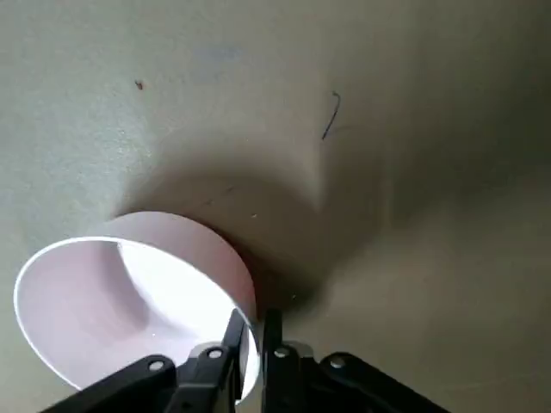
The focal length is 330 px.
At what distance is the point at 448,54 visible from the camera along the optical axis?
0.127 meters

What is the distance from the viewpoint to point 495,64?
0.126 metres

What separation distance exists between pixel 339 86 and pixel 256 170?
53mm

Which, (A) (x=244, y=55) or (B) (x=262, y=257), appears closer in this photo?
(A) (x=244, y=55)

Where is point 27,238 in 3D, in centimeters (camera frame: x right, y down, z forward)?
(-14.9, 1.8, 19.8)

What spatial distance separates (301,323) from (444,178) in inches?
4.52

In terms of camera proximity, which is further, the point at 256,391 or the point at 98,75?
the point at 256,391

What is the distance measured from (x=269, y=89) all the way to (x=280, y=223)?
6.5cm

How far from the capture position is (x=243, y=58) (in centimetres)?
13.7

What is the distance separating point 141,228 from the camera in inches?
5.56

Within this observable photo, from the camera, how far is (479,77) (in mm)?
129

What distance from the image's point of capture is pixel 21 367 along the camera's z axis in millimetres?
260

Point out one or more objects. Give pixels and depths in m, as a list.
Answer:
- pink bowl [129,301]: 0.200 m

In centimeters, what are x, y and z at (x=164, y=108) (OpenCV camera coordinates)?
(-5.1, -4.5, 15.0)

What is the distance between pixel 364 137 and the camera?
0.145 metres

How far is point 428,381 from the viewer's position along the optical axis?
0.690 feet

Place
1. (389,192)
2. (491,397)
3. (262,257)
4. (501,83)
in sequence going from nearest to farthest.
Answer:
(501,83) → (389,192) → (262,257) → (491,397)

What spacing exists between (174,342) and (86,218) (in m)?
0.092
